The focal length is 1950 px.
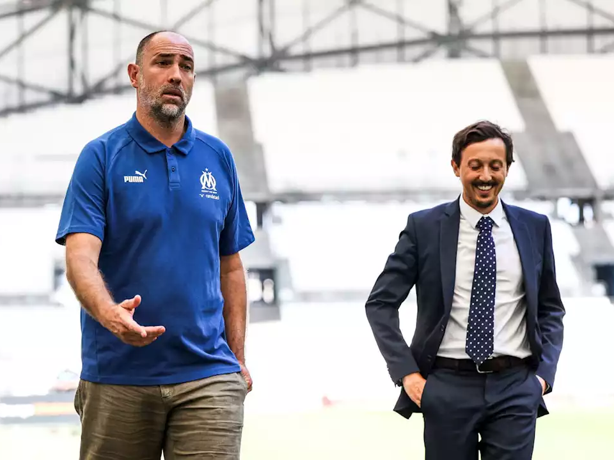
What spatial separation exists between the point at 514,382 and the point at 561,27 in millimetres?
37664

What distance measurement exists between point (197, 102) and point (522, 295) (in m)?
33.9

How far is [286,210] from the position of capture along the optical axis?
3574cm

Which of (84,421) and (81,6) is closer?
(84,421)

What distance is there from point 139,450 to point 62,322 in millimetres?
26296

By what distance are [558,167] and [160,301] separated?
32325 millimetres

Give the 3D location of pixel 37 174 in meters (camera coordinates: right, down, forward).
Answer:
(-4.93, -1.02, 35.61)

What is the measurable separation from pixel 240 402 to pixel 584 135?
3357 centimetres

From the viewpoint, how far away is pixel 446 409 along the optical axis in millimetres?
6060

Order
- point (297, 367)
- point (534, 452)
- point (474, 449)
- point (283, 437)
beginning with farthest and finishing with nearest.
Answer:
point (297, 367)
point (283, 437)
point (534, 452)
point (474, 449)

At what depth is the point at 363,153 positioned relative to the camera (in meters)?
37.2

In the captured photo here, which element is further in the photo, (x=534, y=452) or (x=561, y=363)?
(x=561, y=363)

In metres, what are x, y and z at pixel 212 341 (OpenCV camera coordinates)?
(-0.25, 0.29, 5.08)

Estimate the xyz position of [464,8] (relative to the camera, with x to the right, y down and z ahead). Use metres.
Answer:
(3.38, -4.77, 42.06)

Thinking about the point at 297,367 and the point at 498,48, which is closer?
the point at 297,367

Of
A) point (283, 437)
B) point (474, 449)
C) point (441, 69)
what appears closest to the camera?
point (474, 449)

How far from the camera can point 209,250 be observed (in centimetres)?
510

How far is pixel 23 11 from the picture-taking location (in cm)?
3900

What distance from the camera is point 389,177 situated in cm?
3602

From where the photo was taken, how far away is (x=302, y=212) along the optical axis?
3559 centimetres

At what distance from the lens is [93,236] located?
4846 millimetres

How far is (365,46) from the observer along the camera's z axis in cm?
4246

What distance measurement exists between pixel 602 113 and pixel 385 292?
3315 centimetres
